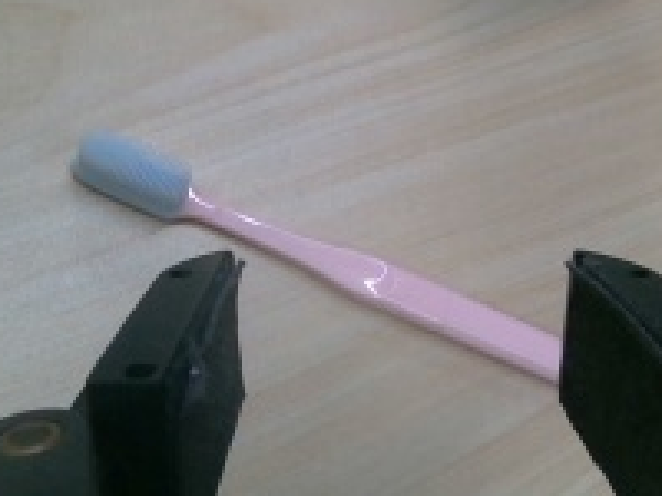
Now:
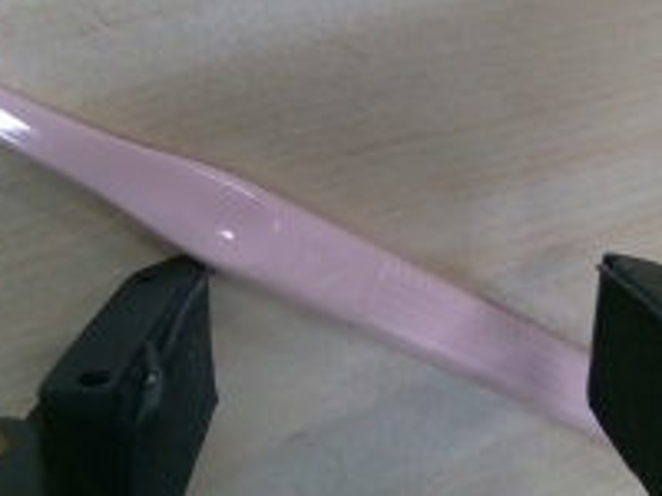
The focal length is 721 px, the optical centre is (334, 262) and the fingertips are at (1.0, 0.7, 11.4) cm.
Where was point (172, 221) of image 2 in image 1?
[342, 277]
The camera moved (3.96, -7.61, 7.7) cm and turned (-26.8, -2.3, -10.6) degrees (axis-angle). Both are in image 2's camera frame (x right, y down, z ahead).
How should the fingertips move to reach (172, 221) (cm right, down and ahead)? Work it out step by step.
Same point in image 1: (342, 277)
Lens distortion: small
With the camera's turn undone = (342, 277) rotated by (26.8, 2.3, 10.6) degrees = (405, -77)
Disparity in y = -77 - 221 = -298 px
Pixels from centre = -77 - 262 = -339 px
Depth = (focal length × move down - pixels from centre × move ahead) / disparity = (721 × (-7.61) - (-339) × 7.7) / (-298) = (-5486.81 - (-2610.3)) / (-298) = -2876.51 / (-298) = 9.7 cm
Right of the camera = (x - centre x) × depth / focal length = (172 - 334) × 9.7 / 721 = -2.2 cm
Down from the camera = (y - centre y) × depth / focal length = (221 - 262) × 9.7 / 721 = -0.6 cm
From the fingertips = (right, down, depth) - fingertips = (-2.2, -0.6, 9.7) - (1.0, 0.7, 11.4) = (-3.2, -1.3, -1.7) cm
Is that point where the fingertips would close? maybe
